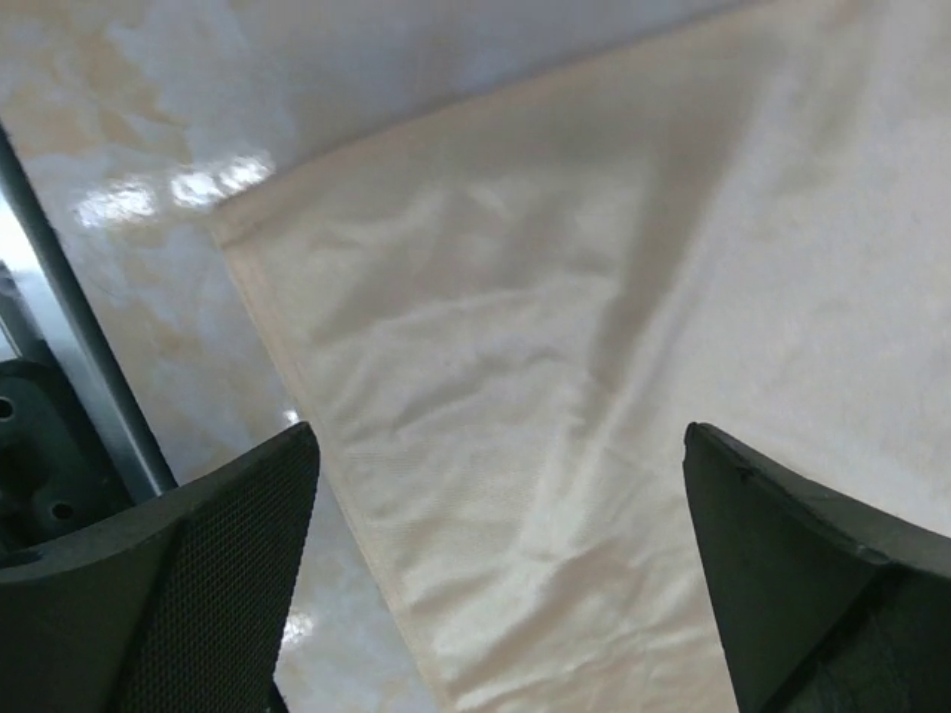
| the cloth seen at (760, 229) L/R of the fingertips | Right. |
| axial distance tip to the cloth | 92 millimeters. |
